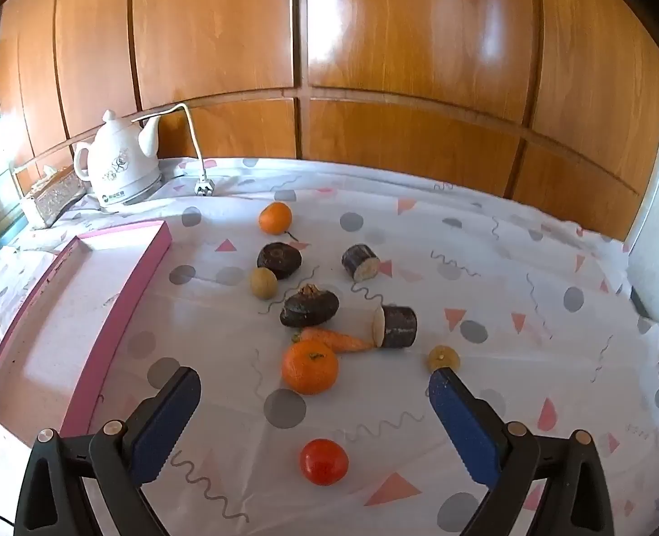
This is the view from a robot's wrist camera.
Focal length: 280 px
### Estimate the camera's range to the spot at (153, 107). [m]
approx. 0.436 metres

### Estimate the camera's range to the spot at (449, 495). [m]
approx. 0.125 metres

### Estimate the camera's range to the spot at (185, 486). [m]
approx. 0.119 metres

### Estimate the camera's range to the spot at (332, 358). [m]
approx. 0.181 metres

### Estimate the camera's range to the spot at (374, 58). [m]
approx. 0.335 metres

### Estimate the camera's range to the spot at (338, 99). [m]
approx. 0.394 metres

